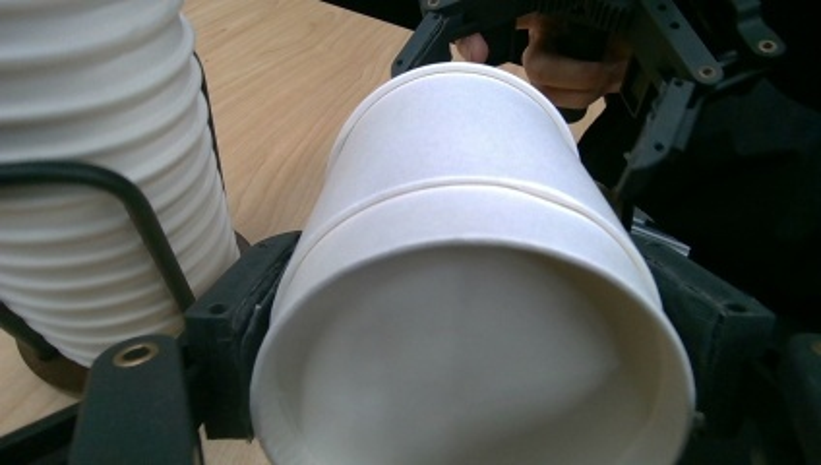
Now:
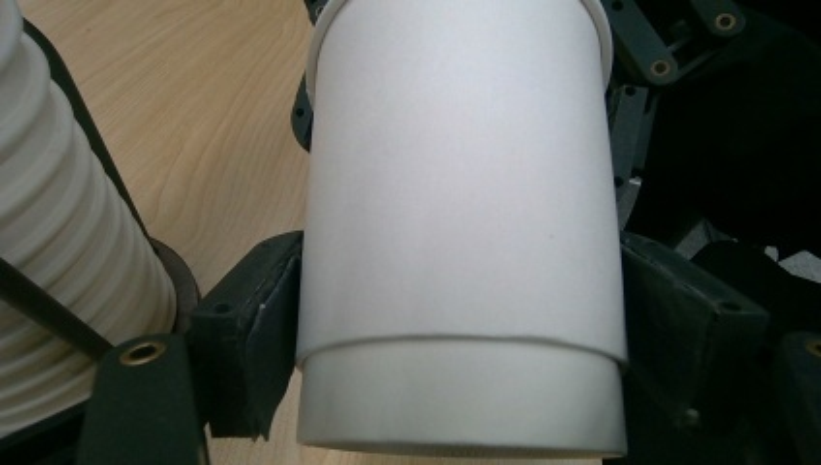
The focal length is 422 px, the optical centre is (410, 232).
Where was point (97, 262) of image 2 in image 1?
[199, 229]
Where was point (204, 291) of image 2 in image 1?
hidden
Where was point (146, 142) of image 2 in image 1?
[237, 152]
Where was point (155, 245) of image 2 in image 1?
[236, 233]
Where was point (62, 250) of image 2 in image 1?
[181, 213]
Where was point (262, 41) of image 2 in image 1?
[343, 80]
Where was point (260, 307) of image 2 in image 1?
on the gripper
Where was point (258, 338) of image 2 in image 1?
on the gripper
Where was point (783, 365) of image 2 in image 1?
on the gripper
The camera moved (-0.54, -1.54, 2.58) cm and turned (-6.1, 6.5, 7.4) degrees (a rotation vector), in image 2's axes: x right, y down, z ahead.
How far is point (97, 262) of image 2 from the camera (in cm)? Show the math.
Same point in image 1: (199, 229)
Lens distortion: small
Without the rotation = (199, 229) rotated by (6.1, -6.5, -7.4) degrees = (133, 215)
Shift in y = 215 - 262 = -47 px
Pixels from centre = 215 - 232 = -17 px
Depth = (focal length * move down - pixels from centre * move ahead) / shift = (422 * (-1.54) - (-17) * 2.58) / (-47) = (-649.88 - (-43.86)) / (-47) = -606.02 / (-47) = 12.9 cm
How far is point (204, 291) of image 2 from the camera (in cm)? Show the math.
Same point in image 1: hidden, so can't triangulate
Estimated depth ≈ 21.0 cm
